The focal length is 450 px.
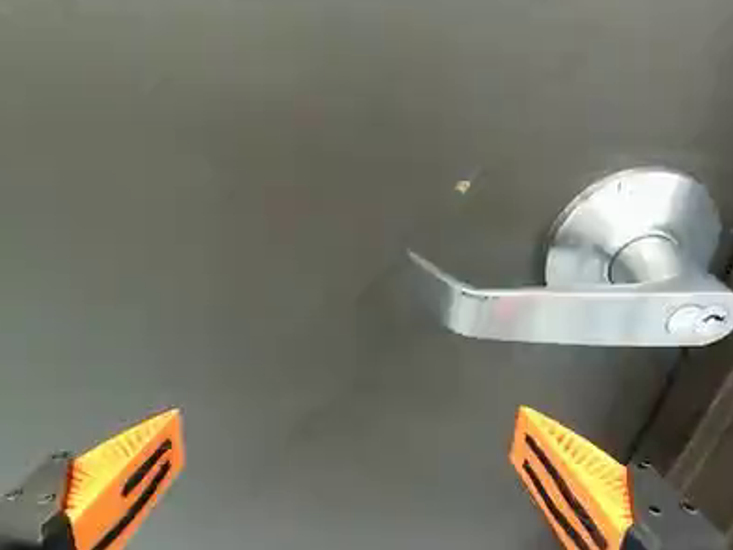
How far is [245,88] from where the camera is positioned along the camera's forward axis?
0.216 m

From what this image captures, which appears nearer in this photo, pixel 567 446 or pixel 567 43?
pixel 567 446

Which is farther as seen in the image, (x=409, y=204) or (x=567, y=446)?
(x=409, y=204)

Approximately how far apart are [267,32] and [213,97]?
0.039m

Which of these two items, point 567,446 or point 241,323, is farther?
point 241,323

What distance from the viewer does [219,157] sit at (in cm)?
22.9

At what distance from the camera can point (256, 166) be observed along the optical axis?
0.232 meters

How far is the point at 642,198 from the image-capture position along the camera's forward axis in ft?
0.769

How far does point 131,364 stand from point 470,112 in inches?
10.03

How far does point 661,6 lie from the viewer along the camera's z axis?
0.680 ft

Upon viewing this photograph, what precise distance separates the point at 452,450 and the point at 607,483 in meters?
0.206

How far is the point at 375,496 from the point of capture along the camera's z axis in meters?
0.346

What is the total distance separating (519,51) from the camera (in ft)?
0.700

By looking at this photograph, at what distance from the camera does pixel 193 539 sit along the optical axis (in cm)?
36.9

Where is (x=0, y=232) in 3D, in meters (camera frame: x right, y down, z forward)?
(-0.210, -0.025, 0.243)

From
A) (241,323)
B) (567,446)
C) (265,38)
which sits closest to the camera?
(567,446)

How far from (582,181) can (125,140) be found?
233 mm

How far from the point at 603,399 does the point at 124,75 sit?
341 millimetres

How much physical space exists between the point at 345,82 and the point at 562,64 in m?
0.098

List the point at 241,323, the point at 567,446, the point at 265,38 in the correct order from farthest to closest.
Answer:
the point at 241,323 > the point at 265,38 > the point at 567,446

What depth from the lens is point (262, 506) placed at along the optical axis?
0.349 m

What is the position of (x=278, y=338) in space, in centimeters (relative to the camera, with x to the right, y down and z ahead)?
(-5.6, 4.0, 27.7)

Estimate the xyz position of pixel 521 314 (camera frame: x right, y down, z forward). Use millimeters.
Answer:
(67, 18, 198)
